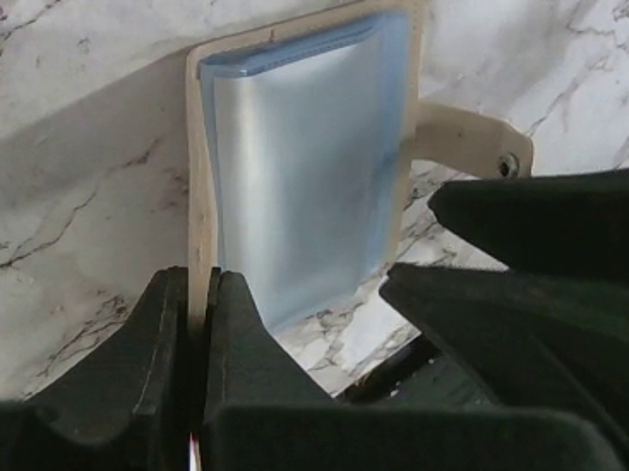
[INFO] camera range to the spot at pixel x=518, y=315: 168 mm
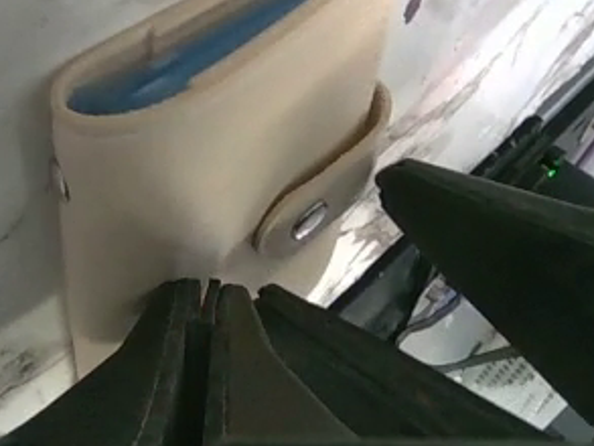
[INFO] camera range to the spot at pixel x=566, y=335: 171 mm
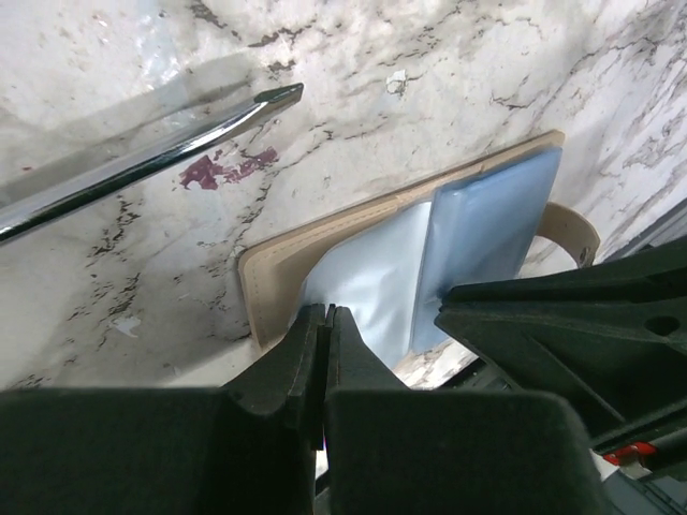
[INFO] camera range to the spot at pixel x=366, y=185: 137 mm
